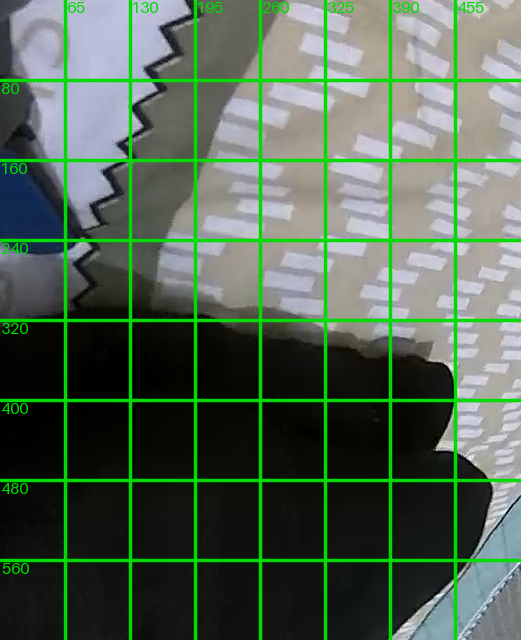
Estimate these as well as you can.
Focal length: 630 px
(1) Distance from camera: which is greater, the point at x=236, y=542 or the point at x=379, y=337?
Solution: The point at x=379, y=337
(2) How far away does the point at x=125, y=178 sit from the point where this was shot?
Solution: About 137 mm
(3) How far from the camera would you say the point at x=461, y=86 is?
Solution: About 160 mm
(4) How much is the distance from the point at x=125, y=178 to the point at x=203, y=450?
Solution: About 64 mm
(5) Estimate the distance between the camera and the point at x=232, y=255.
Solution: About 163 mm
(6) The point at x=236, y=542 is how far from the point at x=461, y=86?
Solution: About 135 mm
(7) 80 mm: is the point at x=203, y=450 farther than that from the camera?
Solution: Yes
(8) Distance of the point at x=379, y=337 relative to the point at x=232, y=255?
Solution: About 70 mm
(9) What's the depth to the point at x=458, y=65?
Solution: About 155 mm
